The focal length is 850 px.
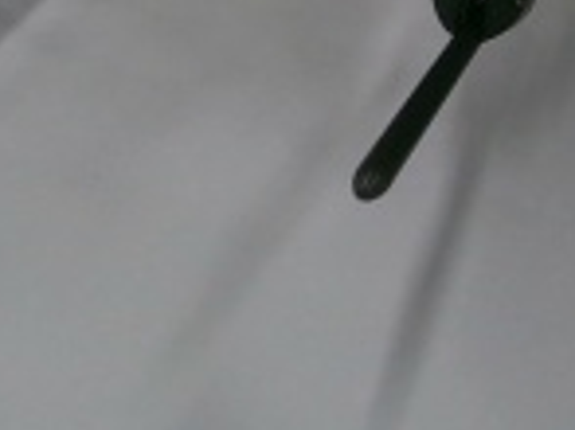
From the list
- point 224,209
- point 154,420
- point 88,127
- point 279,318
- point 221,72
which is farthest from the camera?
point 221,72

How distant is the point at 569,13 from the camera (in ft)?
1.132

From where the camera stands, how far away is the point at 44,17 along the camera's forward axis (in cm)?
31.3

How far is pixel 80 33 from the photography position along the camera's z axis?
307 millimetres

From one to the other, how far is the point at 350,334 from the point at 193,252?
4.8cm

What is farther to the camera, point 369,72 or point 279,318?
point 369,72

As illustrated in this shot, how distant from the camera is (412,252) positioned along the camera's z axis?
0.242m

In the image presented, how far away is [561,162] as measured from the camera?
278 millimetres

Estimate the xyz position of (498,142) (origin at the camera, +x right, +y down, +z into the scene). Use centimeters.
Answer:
(6.5, -2.3, 28.2)

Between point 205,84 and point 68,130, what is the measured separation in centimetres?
5.2

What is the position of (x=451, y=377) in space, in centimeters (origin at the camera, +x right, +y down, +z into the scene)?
(3.8, 3.9, 21.2)

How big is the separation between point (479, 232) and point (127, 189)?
4.00 inches

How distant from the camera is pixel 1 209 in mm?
238

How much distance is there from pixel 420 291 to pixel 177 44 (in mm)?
134

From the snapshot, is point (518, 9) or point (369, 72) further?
point (369, 72)

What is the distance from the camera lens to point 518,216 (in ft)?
0.843

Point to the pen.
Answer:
[412, 111]

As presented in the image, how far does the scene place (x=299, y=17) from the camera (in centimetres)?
32.7
